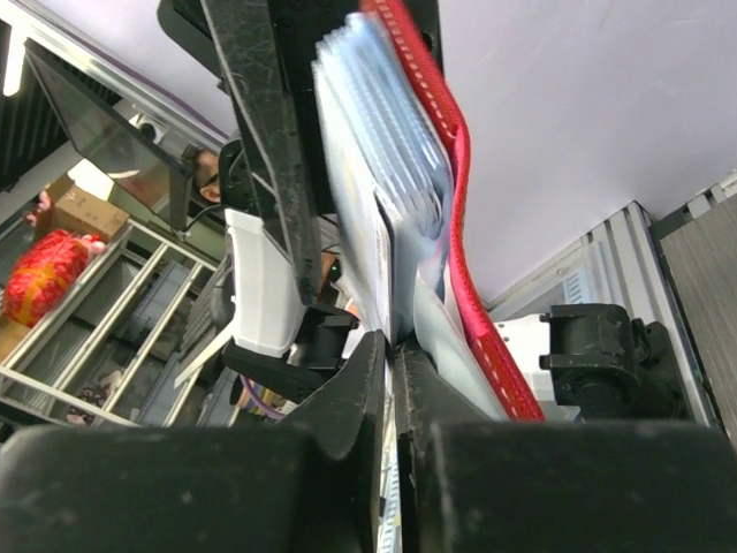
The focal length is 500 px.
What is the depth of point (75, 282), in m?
3.502
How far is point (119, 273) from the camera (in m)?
3.923
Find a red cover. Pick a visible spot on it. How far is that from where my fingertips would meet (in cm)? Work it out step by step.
Where the fingertips would meet: pixel (387, 343), depth: about 14.9 cm
Red cover: pixel (50, 265), depth: about 335.9 cm
Ahead = object depth - fingertip depth = 335.9 - 14.9 = 321.0 cm
Right of the fingertips: about -236.6 cm
Down from the fingertips: about -13.5 cm
Distance = sqrt(ahead^2 + right^2 + down^2) = sqrt(321.0^2 + (-236.6)^2 + (-13.5)^2) = 399.0 cm
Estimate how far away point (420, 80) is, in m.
0.143
